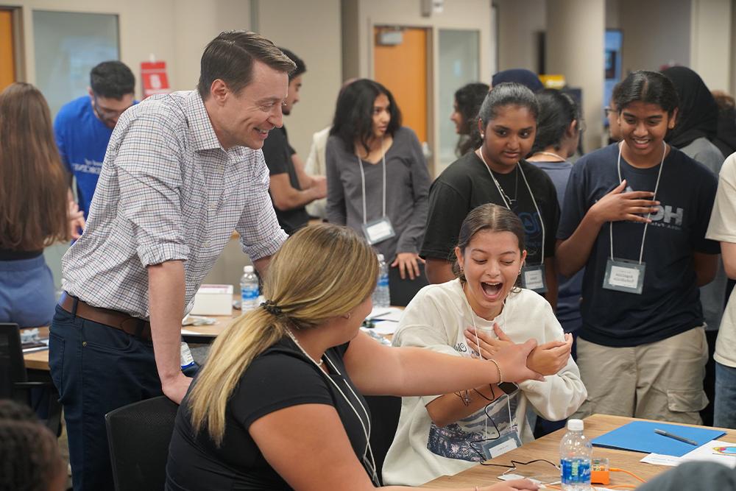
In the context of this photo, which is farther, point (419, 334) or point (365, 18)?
point (365, 18)

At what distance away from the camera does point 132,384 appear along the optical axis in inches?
96.8

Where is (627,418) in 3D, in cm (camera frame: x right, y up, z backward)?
(75, -50, -259)

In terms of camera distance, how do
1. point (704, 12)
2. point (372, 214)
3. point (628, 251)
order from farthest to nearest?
1. point (704, 12)
2. point (372, 214)
3. point (628, 251)

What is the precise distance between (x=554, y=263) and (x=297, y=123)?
5.61 meters

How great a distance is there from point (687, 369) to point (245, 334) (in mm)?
1844

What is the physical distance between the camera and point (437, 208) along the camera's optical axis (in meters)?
3.12

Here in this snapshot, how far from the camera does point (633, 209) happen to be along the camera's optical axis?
10.00 feet

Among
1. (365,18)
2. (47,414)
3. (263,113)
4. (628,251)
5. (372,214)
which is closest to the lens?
(263,113)

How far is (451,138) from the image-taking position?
10219 mm

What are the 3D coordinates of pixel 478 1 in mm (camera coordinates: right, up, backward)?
(1260, 2780, -10180)

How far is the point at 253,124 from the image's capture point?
2.38 m

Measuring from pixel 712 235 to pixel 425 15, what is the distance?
7210 millimetres

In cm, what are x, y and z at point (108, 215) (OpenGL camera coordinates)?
(-69, 8, -237)

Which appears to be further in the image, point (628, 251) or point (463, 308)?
point (628, 251)

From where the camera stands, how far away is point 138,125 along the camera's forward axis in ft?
7.65

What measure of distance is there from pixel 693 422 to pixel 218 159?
1882 millimetres

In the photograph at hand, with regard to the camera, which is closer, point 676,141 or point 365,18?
point 676,141

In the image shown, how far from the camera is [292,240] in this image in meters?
1.92

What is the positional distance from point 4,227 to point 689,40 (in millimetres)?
11724

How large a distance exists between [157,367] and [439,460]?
2.67ft

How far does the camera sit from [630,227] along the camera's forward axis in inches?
123

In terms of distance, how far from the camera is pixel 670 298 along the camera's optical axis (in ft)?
10.2
